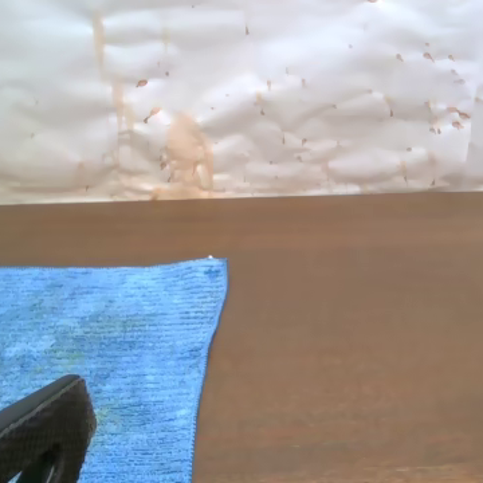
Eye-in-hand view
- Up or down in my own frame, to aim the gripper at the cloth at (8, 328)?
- In the gripper's own frame, pointing straight at the cloth at (8, 328) requires the gripper to move down.
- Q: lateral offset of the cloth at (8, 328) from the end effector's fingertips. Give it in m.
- 0.259 metres left to line up with the cloth at (8, 328).
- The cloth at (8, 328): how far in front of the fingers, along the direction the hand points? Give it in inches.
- 8.5 inches forward.
